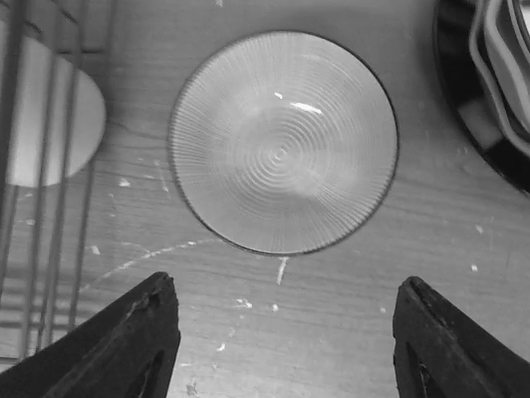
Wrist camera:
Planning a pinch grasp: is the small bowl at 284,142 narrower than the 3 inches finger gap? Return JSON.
{"answer": false}
